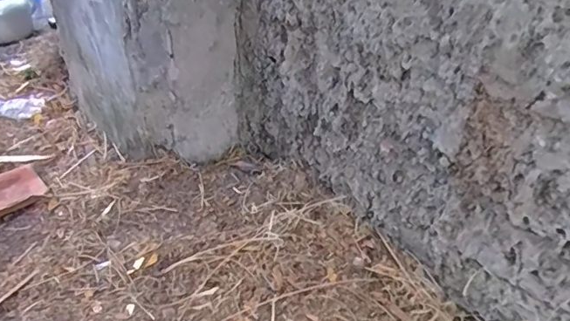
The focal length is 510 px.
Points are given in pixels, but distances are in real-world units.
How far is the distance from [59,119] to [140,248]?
74.3 cm

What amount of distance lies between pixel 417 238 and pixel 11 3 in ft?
6.371

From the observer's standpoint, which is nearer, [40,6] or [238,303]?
[238,303]

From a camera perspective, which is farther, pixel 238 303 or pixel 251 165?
pixel 251 165

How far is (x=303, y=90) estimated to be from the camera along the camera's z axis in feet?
3.944

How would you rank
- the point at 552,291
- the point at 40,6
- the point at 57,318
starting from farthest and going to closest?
the point at 40,6 → the point at 57,318 → the point at 552,291

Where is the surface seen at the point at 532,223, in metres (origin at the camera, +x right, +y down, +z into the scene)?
(0.404, 0.104, 0.896)

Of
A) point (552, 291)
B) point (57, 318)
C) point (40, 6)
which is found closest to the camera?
point (552, 291)

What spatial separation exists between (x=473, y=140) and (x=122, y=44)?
0.842 m

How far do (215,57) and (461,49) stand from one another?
23.93 inches

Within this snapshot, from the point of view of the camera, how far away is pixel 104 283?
3.578 ft

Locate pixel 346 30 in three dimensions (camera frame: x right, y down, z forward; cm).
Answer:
(12.1, -26.4, 105.4)

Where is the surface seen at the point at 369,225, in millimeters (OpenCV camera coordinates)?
(186, 146, 1174)

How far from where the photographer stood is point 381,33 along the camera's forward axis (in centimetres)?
98.9

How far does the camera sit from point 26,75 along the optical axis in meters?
1.810

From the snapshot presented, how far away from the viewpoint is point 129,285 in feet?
3.551

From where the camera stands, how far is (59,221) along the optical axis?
4.075 feet

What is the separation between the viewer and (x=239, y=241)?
1.148 metres

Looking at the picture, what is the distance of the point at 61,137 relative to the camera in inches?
61.49

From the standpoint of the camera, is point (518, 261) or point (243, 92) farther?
point (243, 92)

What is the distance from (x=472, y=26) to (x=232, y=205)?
65.2 cm

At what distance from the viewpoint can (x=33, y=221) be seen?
1255 millimetres

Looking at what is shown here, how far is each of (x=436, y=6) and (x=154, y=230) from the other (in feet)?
2.537
